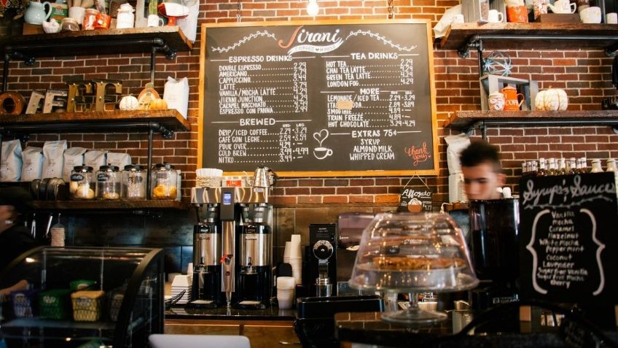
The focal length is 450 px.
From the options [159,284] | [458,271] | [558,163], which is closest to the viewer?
[458,271]

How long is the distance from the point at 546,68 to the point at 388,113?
141cm

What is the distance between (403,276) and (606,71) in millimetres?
3504

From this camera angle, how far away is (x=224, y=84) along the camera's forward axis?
3.76 meters

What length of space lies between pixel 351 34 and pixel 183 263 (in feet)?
7.57

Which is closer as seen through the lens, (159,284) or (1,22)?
(159,284)

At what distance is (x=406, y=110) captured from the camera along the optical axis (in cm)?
367

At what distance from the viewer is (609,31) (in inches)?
138

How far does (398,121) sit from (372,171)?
463 millimetres

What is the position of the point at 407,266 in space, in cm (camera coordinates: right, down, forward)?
(30, 28, 137)

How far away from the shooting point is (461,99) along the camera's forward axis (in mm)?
3764

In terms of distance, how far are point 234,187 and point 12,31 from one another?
8.62 ft

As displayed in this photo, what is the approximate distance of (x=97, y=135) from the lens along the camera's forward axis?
3.84 m

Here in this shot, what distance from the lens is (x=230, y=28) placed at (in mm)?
3828

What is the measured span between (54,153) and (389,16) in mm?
3004

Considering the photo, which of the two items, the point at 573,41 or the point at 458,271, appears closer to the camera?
the point at 458,271

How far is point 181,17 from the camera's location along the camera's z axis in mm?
3668

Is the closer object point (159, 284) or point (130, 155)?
point (159, 284)

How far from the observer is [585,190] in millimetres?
1206

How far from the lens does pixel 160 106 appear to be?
3.47 metres

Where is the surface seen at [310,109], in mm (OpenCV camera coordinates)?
(9, -525, 3699)

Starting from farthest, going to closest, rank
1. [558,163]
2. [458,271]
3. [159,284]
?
[558,163], [159,284], [458,271]

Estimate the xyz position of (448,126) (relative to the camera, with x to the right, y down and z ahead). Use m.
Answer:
(1.13, -0.38, 3.67)
